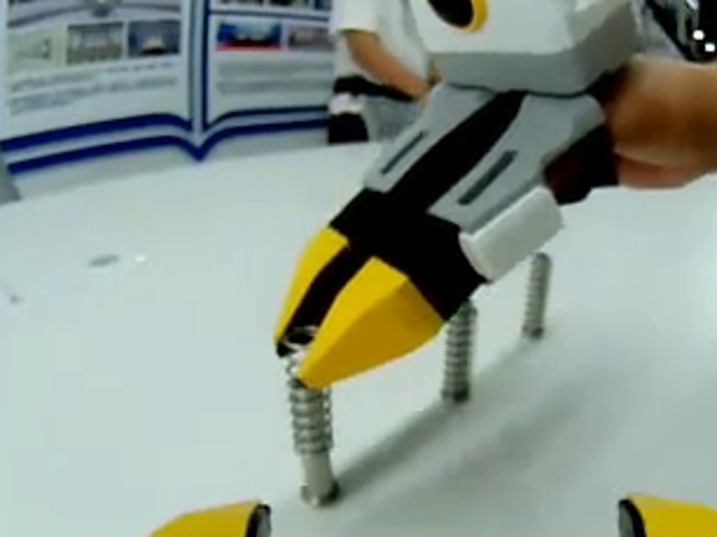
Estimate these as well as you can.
**Question:** Distance between pixel (223, 384) and pixel (690, 129) please
Report lengths in cm. No need to be exact. Say it as you would aloud.
**Answer:** Twenty-seven centimetres.

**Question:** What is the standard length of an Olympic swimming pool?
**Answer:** 50 metres

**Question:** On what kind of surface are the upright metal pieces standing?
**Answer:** They are standing on a smooth white surface.

**Question:** Under 9.6 centimetres from the camera, the pin near (314, 479)? Write 1 for yes and 0 for no.
**Answer:** 0

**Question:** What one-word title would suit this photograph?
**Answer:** Gripping

**Question:** I want to know how far pixel (141, 120) is from the camera. Report lengths in cm. No need to be exact. Say it as you would aloud.
**Answer:** Two hundred four centimetres.

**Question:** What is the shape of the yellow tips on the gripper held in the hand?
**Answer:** Tapered and wedge-like

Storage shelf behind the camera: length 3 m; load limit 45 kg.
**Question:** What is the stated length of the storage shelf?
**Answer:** The storage shelf is stated to be 3 m long.

